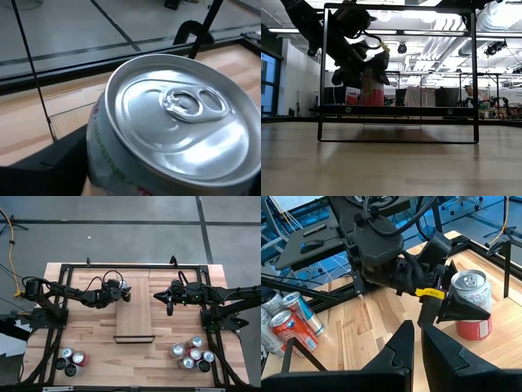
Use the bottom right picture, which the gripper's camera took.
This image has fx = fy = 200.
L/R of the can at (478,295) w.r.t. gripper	right
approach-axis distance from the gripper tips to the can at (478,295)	0.184 m
